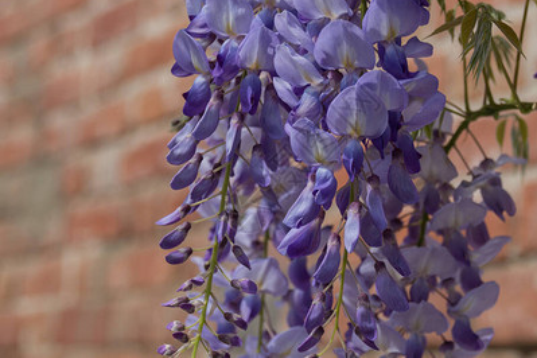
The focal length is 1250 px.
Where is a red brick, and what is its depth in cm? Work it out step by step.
Pixel: (521, 303)
Endpoints: (512, 345), (532, 261)
Apparent size = sqrt((532 - 512)**2 + (345 - 261)**2) = 86 px
Physical size ~ 6.4 cm
Depth = focal length * physical size / apparent size = 1250 * 6.4 / 86 = 93.0 cm
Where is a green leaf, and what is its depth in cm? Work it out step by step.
Pixel: (479, 46)
Endpoints: (475, 81), (486, 15)
Apparent size = sqrt((486 - 475)**2 + (81 - 15)**2) = 67 px
Physical size ~ 2.7 cm
Depth = focal length * physical size / apparent size = 1250 * 2.7 / 67 = 50.4 cm
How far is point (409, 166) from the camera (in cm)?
47.7
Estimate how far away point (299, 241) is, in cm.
47.7
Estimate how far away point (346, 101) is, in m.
0.46
